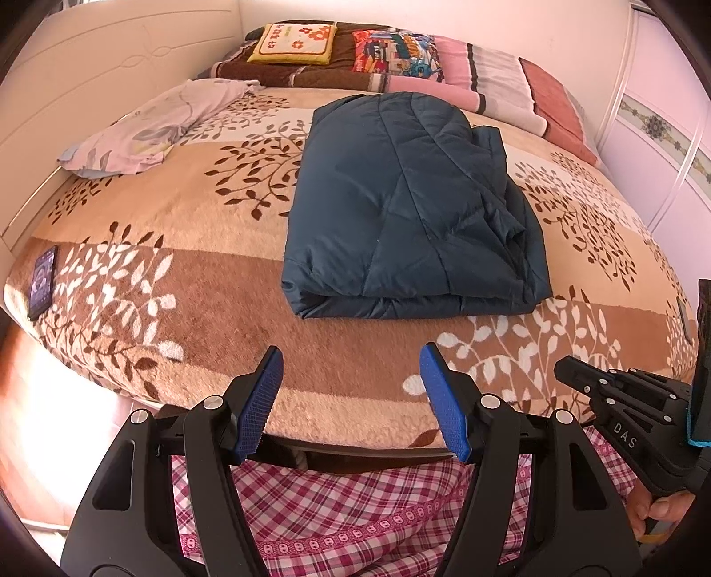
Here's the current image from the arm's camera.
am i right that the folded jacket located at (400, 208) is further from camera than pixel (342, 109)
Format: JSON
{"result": false}

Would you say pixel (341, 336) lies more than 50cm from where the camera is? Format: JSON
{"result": false}

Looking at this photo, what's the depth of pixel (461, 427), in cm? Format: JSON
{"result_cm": 6.8}

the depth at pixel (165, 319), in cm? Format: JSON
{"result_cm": 23.0}

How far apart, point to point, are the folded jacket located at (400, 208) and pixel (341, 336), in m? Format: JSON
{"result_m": 0.125}

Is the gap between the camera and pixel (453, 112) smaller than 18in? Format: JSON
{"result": true}

